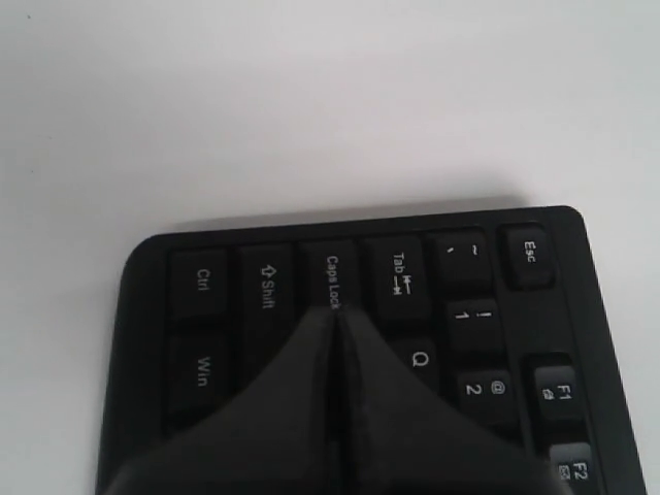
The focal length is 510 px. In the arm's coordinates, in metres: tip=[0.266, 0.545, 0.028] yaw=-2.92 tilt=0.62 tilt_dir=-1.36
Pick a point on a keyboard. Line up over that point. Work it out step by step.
Keyboard: pixel (201, 282)
Where the gripper would land: (329, 368)
Gap right in the image ≈ -0.037 m
Gap up in the image ≈ 0.023 m
Image right, in the arm's axes = (cos(yaw), sin(yaw)) = (cos(-2.92), sin(-2.92)) = (-0.976, -0.220)
Image up, in the arm's axes = (-sin(yaw), cos(yaw)) = (0.220, -0.976)
Move = gap right · image right + gap up · image up = -0.037 · (-0.976, -0.220) + 0.023 · (0.220, -0.976) = (0.041, -0.014) m
Target = tip + move = (0.266, 0.545) + (0.041, -0.014) = (0.307, 0.531) m
Distance to move = √(0.041² + (-0.014)²) = 0.043 m
Lined up before the move (within 0.02 m)? 0.043 ≥ 0.02, so no
